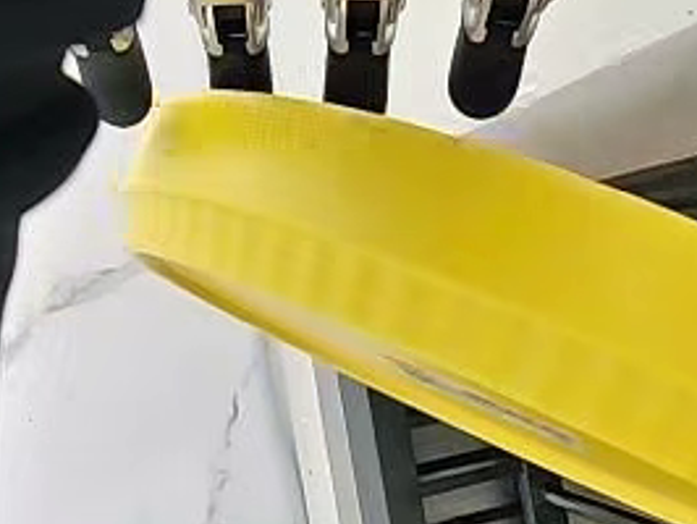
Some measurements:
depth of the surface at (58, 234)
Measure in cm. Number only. 44.2
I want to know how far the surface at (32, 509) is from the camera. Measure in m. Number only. 0.439
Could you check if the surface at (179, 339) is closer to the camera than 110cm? Yep
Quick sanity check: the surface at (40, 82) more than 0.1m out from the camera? Nope
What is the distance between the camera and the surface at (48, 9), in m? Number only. 0.057
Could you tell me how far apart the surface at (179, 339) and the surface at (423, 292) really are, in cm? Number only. 36.6
